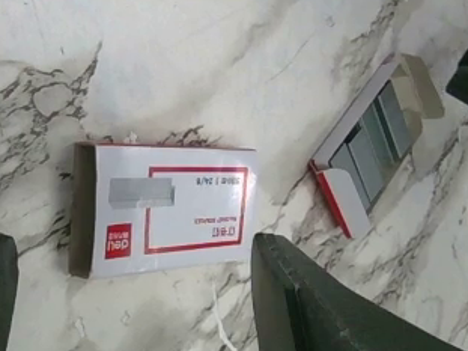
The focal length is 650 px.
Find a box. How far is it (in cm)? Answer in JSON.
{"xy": [164, 196], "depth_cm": 20.2}
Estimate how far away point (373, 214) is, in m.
0.302
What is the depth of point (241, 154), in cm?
22.3
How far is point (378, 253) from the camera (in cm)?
30.8
